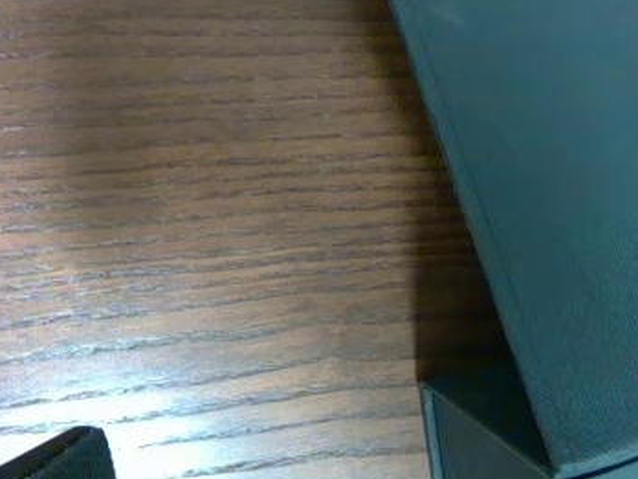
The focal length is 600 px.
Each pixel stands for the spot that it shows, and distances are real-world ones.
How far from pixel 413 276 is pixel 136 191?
0.295ft

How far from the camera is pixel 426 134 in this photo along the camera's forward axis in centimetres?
19.6

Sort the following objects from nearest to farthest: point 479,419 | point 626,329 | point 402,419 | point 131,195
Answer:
point 626,329 < point 479,419 < point 131,195 < point 402,419

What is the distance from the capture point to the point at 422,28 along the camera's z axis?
0.16 metres

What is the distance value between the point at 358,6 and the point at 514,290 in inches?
4.25

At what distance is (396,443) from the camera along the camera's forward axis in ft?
0.65

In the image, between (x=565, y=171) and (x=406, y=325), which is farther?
(x=406, y=325)

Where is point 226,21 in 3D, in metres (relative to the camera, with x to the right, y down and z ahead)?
(-0.027, -0.065, 0.182)

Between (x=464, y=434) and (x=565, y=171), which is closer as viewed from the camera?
(x=565, y=171)

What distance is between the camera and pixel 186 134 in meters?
0.18

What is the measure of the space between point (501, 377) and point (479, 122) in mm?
87

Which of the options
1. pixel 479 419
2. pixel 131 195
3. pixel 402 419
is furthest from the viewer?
pixel 402 419

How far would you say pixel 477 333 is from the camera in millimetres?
203

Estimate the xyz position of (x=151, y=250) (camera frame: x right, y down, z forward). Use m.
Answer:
(-0.049, 0.003, 0.181)

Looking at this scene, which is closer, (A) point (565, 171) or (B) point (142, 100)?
(A) point (565, 171)

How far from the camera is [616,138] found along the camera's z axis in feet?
0.50

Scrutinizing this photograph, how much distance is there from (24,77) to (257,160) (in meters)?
0.07

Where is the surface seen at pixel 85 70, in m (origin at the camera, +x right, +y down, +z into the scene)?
(-0.065, -0.047, 0.175)

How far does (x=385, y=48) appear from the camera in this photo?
192 mm

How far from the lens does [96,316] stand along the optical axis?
17.9 centimetres

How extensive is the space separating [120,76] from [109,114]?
0.038ft

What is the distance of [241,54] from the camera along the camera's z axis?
18.3 centimetres

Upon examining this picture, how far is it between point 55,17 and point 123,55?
0.77 inches
